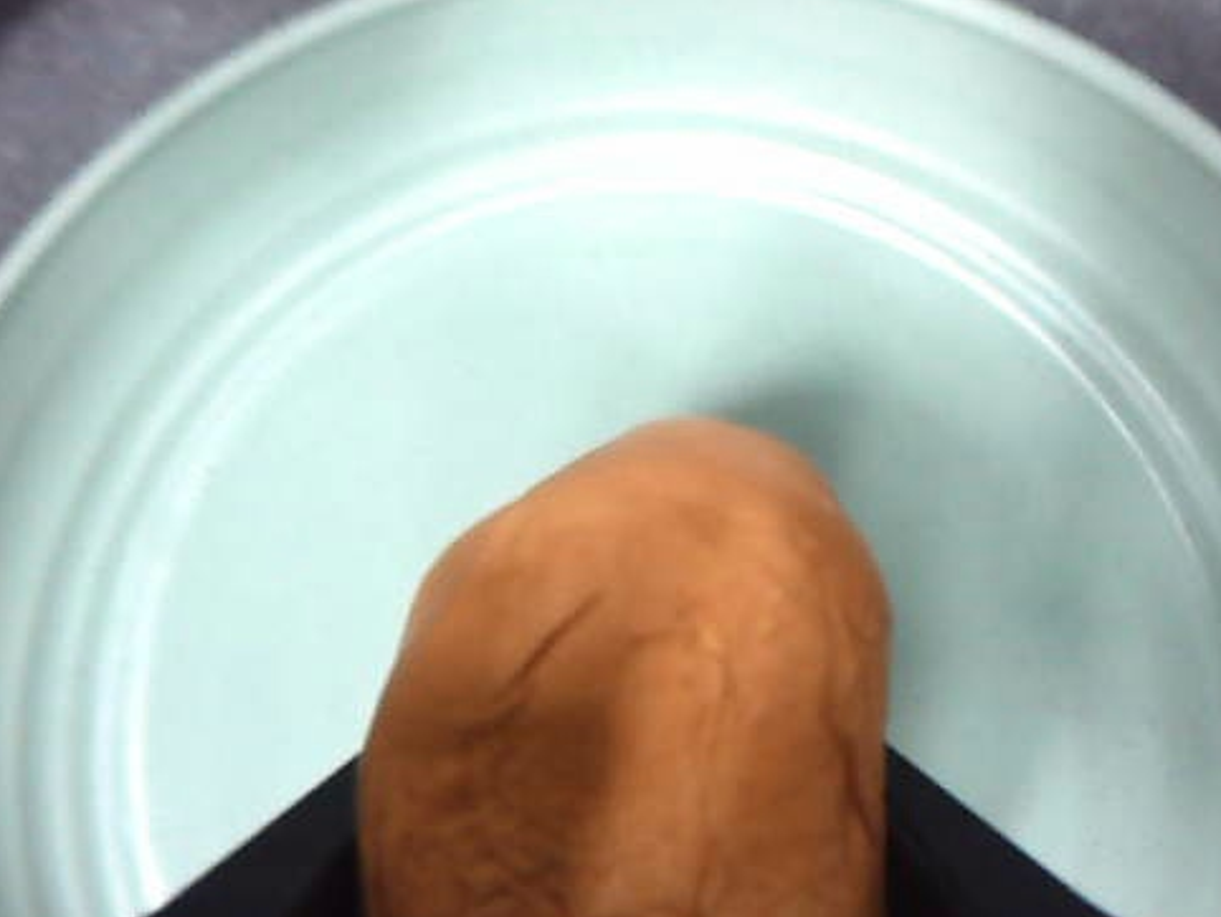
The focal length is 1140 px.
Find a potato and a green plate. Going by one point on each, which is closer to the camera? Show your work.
Potato: pixel (621, 773), depth ≈ 9.0 cm
Green plate: pixel (525, 203), depth ≈ 15.9 cm
Compare the depths: 9.0 < 15.9
Answer: potato
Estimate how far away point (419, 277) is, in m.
0.162
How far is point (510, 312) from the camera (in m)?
0.160
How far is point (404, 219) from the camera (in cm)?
16.1
